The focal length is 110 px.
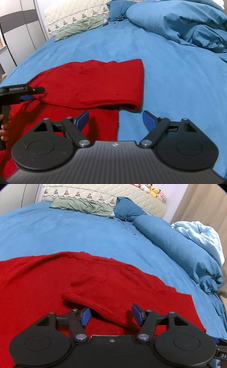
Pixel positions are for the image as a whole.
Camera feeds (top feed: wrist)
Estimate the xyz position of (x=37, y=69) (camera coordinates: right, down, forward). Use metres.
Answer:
(-0.417, -0.111, 0.444)

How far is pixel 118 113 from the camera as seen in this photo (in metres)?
0.153

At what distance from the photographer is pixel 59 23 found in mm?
1139

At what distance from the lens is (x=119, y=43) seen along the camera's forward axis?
380 mm

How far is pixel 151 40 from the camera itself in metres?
0.337

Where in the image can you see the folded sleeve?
[99,84]

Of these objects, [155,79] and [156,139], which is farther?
[155,79]

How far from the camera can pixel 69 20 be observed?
1.121 meters

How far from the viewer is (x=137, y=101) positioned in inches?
5.86

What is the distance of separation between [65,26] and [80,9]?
31.1cm

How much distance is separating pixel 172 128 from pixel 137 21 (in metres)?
0.662

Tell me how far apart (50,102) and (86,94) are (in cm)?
8.6

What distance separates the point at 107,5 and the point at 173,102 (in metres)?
1.457

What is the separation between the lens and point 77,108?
0.552ft

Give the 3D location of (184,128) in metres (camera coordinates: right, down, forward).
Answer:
(0.056, 0.031, 0.069)

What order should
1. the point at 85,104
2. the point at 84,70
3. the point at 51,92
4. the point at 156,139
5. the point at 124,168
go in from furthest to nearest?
the point at 84,70
the point at 51,92
the point at 85,104
the point at 156,139
the point at 124,168

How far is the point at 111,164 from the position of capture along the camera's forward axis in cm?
4.2

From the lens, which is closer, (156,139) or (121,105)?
(156,139)
